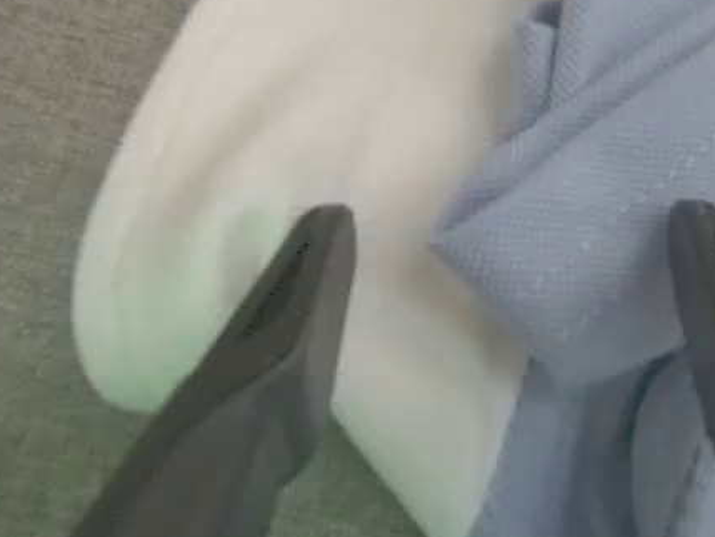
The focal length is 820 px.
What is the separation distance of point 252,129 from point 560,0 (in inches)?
1.94

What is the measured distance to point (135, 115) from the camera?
117 mm

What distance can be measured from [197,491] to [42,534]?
45 mm

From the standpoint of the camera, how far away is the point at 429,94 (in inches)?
4.79

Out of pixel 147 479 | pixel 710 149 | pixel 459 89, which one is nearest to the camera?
pixel 147 479

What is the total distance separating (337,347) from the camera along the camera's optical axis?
0.317 ft

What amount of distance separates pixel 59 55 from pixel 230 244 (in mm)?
39

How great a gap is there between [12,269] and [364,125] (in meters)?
0.050

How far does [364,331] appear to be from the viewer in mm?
111

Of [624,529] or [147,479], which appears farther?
[624,529]

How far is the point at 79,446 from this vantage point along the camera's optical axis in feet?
0.366

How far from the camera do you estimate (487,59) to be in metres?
0.124

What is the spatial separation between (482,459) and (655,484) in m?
0.023

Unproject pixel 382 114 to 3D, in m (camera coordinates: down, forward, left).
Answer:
(-0.023, 0.120, -0.004)

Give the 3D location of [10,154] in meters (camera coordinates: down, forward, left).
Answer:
(-0.016, 0.118, 0.047)

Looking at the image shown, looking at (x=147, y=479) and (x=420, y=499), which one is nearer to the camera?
(x=147, y=479)

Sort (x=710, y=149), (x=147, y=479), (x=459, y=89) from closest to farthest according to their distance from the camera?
(x=147, y=479)
(x=710, y=149)
(x=459, y=89)

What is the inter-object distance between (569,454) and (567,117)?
0.046 m

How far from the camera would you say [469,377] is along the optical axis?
0.363 feet

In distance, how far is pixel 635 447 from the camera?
0.362ft

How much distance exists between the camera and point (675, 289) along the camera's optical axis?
0.094 m

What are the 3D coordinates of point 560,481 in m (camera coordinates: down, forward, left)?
(0.029, 0.111, -0.028)
